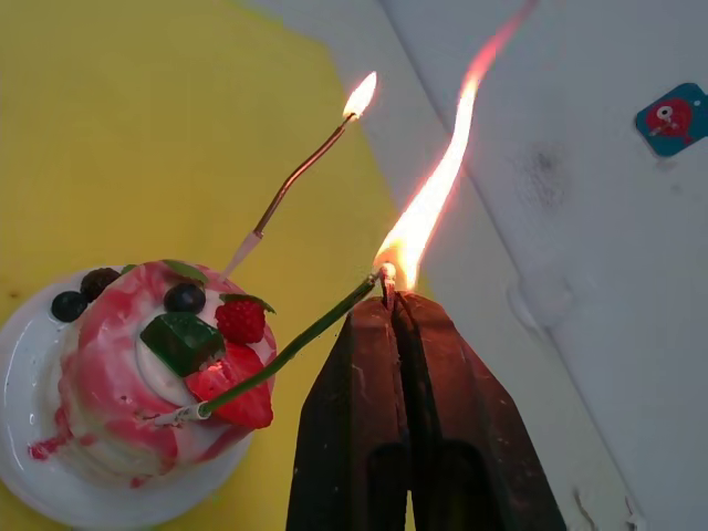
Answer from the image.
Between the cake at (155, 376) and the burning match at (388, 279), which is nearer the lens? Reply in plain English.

The burning match is nearer the lens.

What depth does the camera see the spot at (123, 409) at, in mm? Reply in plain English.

About 140 millimetres from the camera.

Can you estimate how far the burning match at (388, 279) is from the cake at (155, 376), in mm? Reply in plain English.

About 92 millimetres.

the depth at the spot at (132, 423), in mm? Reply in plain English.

Somewhere near 141 millimetres.

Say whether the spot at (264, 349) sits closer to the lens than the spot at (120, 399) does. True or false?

false

